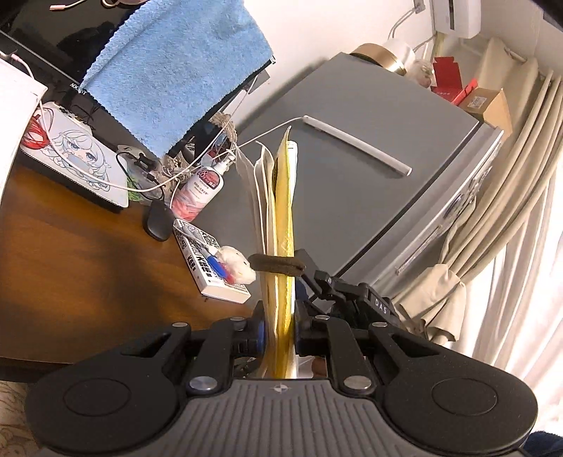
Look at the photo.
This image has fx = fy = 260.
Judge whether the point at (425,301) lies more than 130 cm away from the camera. No.
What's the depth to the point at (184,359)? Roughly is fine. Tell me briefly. The camera is separated from the point at (184,359) by 8 cm.
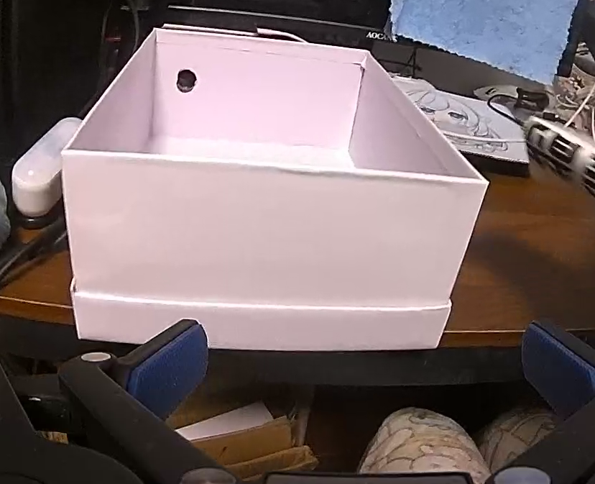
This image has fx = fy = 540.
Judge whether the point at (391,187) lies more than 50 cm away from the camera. No.
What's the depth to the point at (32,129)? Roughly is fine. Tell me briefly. The camera is separated from the point at (32,129) by 40 cm.
